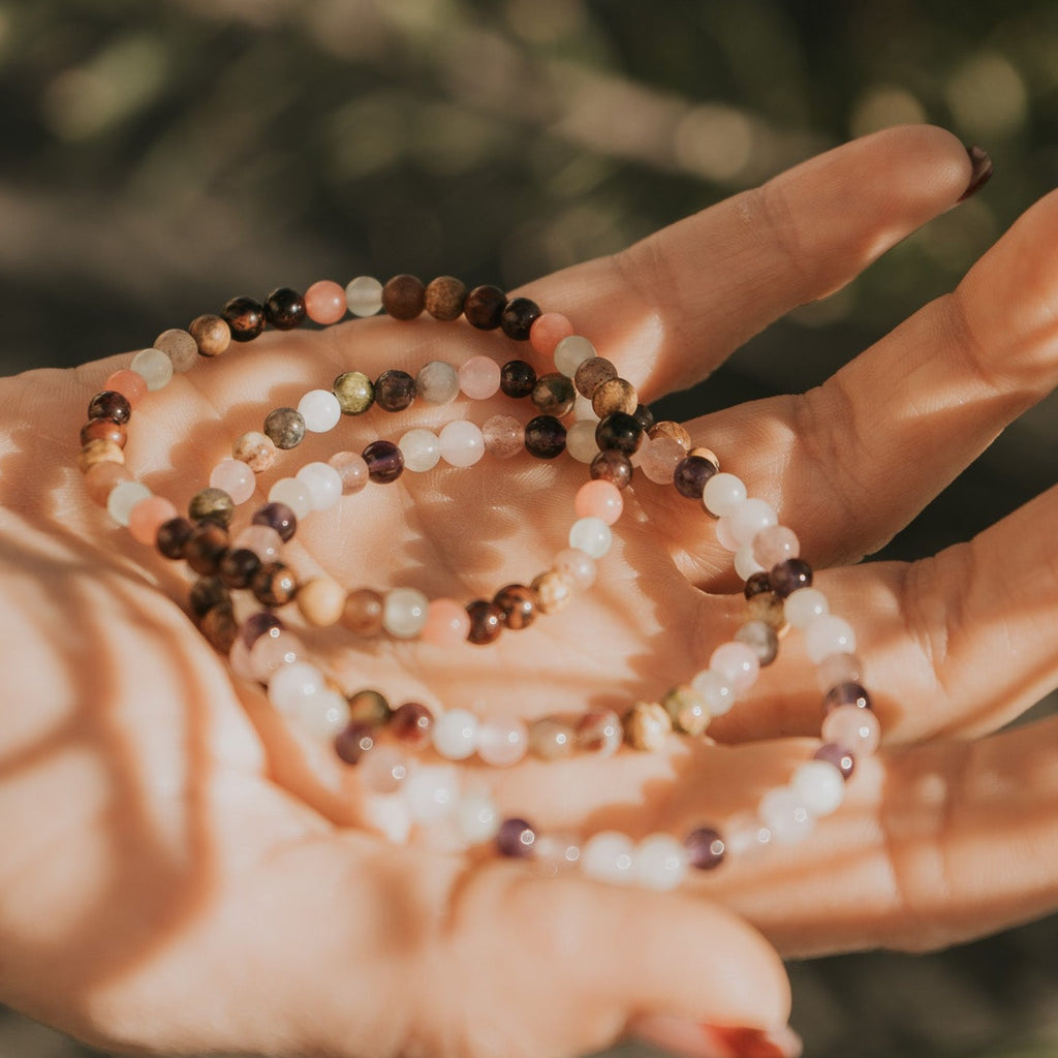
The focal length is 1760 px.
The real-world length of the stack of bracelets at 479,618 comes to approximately 0.11 meters.
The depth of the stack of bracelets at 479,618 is 0.22 meters.
